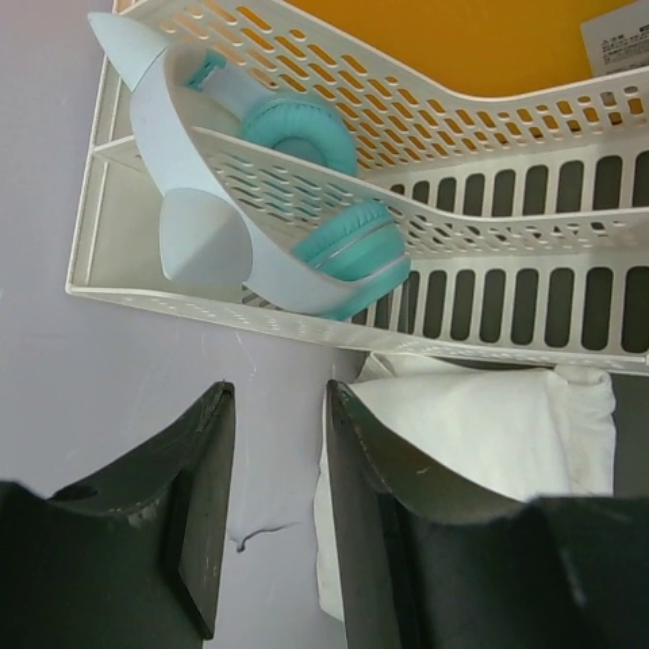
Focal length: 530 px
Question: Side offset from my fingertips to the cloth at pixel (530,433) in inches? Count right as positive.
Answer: 6.5

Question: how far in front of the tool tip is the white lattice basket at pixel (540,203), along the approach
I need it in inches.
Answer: 9.7

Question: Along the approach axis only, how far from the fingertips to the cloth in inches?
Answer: 3.4

